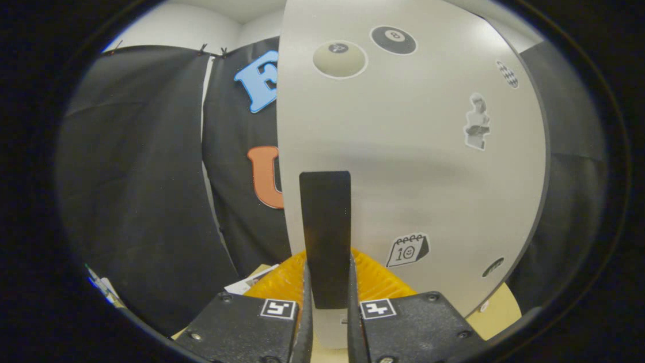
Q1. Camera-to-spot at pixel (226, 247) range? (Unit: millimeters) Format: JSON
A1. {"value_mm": 960}

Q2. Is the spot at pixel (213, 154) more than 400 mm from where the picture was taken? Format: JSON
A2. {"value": true}

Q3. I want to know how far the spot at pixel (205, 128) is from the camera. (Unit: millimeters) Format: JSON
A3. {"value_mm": 876}

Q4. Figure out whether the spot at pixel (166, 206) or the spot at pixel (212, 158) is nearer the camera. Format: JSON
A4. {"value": "spot at pixel (166, 206)"}

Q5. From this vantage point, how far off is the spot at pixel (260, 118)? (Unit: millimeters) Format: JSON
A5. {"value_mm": 823}

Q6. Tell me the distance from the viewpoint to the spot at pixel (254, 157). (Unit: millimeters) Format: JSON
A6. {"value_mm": 850}

